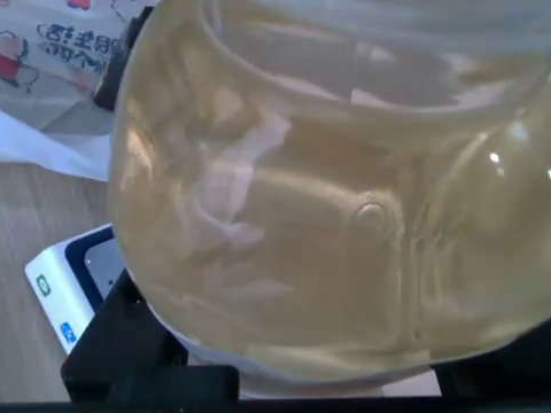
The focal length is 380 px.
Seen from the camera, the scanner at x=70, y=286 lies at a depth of 29.6cm.
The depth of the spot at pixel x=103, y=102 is 43.6cm.
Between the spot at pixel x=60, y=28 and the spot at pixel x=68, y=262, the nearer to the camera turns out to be the spot at pixel x=68, y=262.
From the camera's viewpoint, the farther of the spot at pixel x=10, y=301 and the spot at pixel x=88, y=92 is the spot at pixel x=88, y=92.
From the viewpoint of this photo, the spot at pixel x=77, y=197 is 38.8cm away.
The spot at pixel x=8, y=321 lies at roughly 30.4cm from the camera.
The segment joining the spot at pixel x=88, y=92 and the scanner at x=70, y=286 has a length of 25.8cm.
